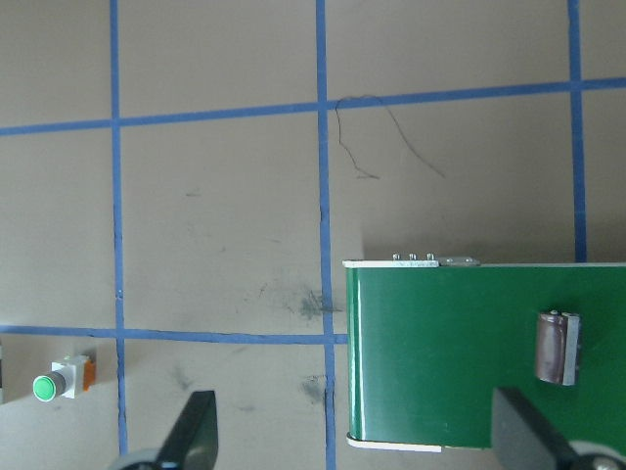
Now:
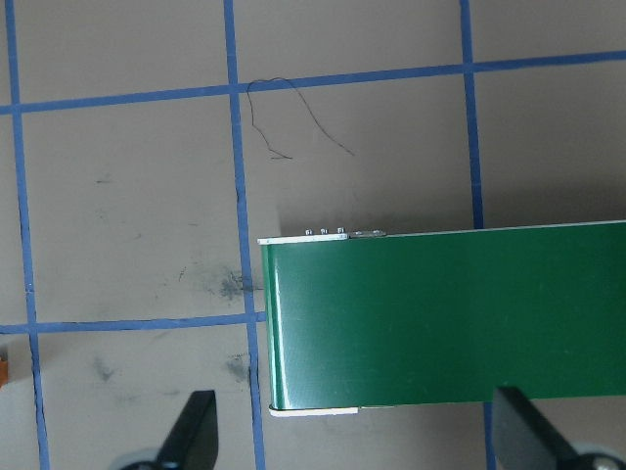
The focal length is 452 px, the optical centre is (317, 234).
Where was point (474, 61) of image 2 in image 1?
[583, 78]
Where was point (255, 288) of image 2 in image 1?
[335, 309]
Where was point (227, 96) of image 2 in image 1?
[315, 113]
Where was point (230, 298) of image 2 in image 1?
[309, 317]
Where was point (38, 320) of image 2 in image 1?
[125, 326]
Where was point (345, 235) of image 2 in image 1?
[436, 262]
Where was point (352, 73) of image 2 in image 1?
[446, 91]
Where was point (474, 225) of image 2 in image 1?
[576, 257]
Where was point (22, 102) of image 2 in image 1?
[121, 116]
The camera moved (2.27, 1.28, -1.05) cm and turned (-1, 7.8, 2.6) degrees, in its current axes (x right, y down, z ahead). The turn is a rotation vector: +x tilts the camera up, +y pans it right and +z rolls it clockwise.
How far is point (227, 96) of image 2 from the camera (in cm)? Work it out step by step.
Same point in image 1: (315, 113)
Lens distortion: small
Without the rotation = (315, 113) rotated by (1, -7.8, -2.6) degrees = (247, 105)
Parallax in x = 247 − 227 = 20 px
Pixels from centre = 247 − 317 = -70 px
Depth = (focal length × move right − pixels from centre × move ahead) / parallax = (452 × 2.27 − (-70) × (-1.05)) / 20 = (1026.04 − 73.5) / 20 = 952.54 / 20 = 47.6 cm
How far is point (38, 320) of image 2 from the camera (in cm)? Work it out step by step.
Same point in image 1: (125, 326)
Lens distortion: small
Without the rotation = (125, 326) rotated by (1, -7.8, -2.6) degrees = (53, 335)
Parallax in x = 53 − 38 = 15 px
Pixels from centre = 53 − 317 = -264 px
Depth = (focal length × move right − pixels from centre × move ahead) / parallax = (452 × 2.27 − (-264) × (-1.05)) / 15 = (1026.04 − 277.2) / 15 = 748.84 / 15 = 49.9 cm
